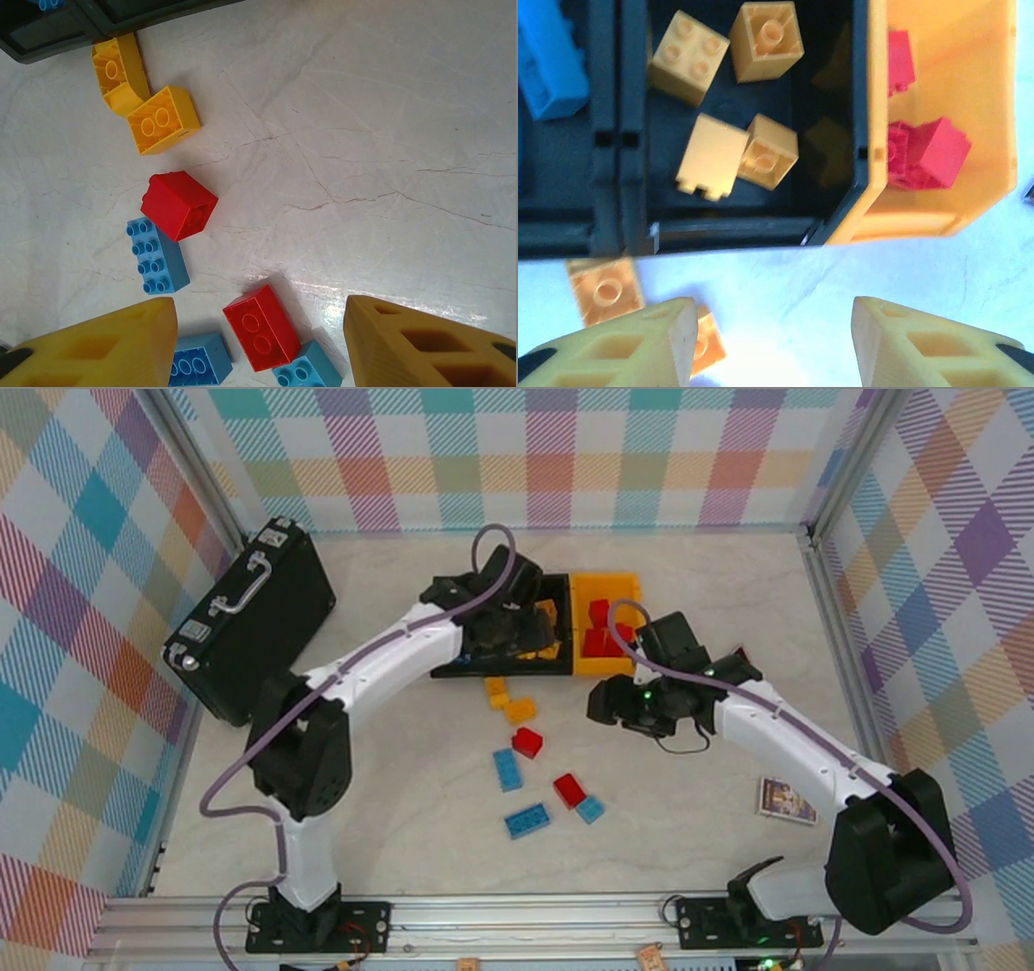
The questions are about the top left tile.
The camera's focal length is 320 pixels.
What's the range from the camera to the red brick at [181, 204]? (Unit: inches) 8.3 in
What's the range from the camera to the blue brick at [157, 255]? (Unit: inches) 9.8 in
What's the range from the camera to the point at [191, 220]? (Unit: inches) 8.7 in
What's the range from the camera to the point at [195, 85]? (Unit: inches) 9.0 in
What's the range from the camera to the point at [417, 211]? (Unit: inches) 6.7 in
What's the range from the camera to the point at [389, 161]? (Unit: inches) 6.9 in
